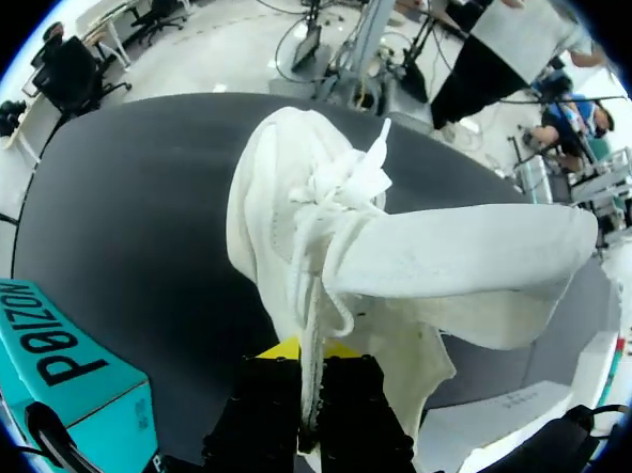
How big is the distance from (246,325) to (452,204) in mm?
284

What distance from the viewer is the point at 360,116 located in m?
0.270

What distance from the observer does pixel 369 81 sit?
2.794 ft

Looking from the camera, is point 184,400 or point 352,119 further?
point 352,119

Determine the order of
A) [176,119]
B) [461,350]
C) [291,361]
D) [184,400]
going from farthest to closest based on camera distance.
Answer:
[176,119], [461,350], [184,400], [291,361]

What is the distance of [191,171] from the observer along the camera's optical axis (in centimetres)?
23.2

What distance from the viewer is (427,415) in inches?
7.38

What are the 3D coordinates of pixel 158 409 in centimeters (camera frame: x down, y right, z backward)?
(21.0, -19.4, -16.3)

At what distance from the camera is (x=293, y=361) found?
89 mm

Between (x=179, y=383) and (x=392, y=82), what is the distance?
1280mm

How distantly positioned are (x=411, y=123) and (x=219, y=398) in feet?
3.642

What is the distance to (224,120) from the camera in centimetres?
25.1

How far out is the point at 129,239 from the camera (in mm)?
206

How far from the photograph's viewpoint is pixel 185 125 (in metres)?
0.246

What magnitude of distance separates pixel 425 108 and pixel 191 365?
1202 millimetres

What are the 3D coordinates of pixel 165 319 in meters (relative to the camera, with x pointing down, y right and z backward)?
(0.088, -0.163, -0.193)

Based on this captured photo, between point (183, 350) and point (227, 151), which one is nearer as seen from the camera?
point (183, 350)

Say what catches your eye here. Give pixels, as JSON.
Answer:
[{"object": "shoe", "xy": [330, 233]}]
